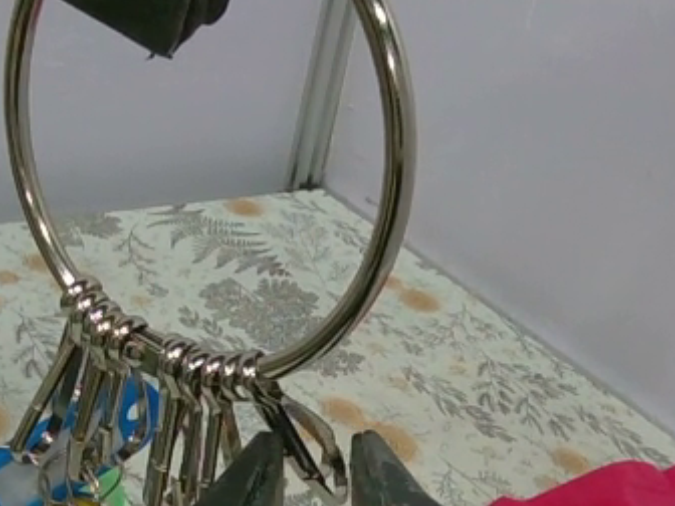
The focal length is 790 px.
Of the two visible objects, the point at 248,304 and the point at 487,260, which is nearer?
the point at 248,304

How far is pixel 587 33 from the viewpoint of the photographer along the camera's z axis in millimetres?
681

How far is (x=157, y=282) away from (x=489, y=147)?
34.0cm

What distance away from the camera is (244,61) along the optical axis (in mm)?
854

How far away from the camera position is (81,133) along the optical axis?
77.3 centimetres

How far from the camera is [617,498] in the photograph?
48.1 cm

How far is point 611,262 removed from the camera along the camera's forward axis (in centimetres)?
68.7

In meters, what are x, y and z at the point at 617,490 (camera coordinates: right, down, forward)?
(0.178, 0.151, 0.486)

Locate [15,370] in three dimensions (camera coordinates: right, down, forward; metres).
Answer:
(-0.215, 0.078, 0.514)

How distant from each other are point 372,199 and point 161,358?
76.9 centimetres

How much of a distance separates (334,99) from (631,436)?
505 mm

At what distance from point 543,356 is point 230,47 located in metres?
0.443

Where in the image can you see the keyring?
[398, 121]

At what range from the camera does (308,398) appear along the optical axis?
559 millimetres

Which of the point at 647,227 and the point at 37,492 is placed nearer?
the point at 37,492

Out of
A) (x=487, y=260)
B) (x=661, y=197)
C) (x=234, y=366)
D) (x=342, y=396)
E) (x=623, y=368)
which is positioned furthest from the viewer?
(x=487, y=260)

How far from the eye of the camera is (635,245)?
0.669 meters

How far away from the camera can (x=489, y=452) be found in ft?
1.806
